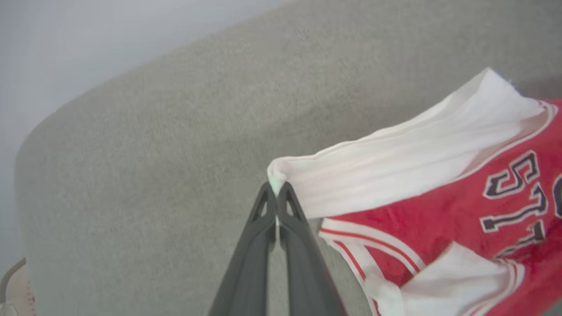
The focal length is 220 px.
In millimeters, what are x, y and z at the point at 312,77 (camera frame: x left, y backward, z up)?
(-35, -224, 77)

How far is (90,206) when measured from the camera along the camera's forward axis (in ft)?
0.758

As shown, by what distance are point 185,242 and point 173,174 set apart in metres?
0.070

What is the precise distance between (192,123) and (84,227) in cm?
16.5

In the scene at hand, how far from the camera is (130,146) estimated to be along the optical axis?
24.0 cm

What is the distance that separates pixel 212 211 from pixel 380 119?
183 mm

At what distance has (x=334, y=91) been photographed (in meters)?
0.216

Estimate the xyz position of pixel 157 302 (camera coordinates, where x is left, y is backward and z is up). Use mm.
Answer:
(116, -197, -145)

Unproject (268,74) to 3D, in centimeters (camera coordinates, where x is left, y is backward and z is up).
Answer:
(1.2, -23.3, 8.3)

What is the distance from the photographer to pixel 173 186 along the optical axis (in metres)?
0.220

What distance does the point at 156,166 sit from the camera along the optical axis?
22.8 centimetres

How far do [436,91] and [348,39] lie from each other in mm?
104

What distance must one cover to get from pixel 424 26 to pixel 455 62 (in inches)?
2.03

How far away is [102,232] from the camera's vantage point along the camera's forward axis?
22.2 cm

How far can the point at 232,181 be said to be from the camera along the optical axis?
0.689 feet

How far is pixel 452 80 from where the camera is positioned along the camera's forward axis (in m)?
0.201

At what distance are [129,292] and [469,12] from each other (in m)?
0.463

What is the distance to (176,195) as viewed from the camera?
0.217 meters
